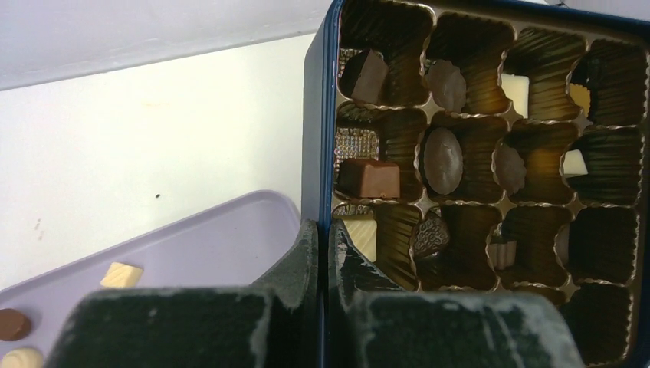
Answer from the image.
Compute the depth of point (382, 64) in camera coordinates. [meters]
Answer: Roughly 0.171 m.
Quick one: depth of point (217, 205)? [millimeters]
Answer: Roughly 366 mm.
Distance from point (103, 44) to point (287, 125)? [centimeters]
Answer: Roughly 30.9 cm.
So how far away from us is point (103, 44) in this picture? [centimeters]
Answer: Roughly 48.0 cm.
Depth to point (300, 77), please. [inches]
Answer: Roughly 18.7 in.
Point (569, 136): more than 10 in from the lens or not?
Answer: Nope.
